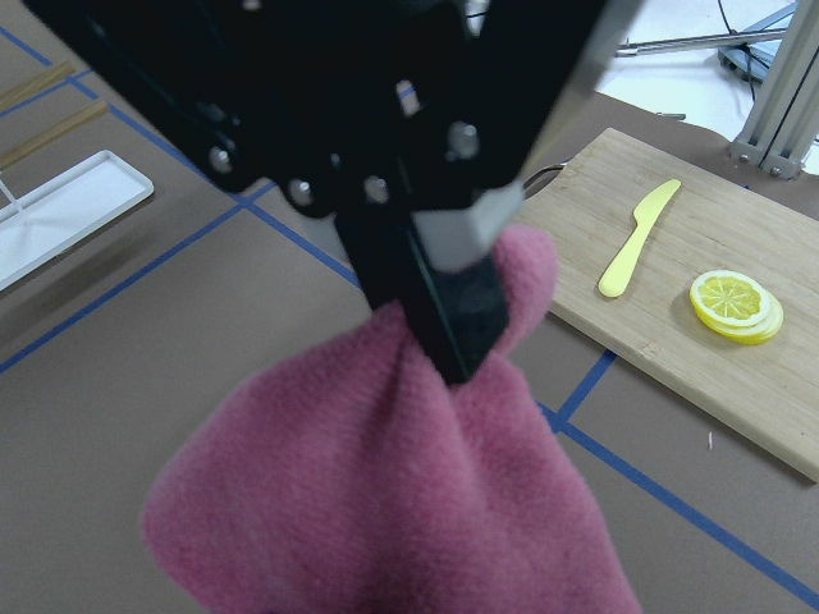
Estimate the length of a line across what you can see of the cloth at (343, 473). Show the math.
Physical span ≈ 13.0 cm
Endpoints: (141, 522), (547, 425)
Span in the image = √((547 - 141)² + (522 - 425)²) = 417 px
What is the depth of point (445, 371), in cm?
12.9
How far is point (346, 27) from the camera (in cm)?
8.1
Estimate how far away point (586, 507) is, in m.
0.173
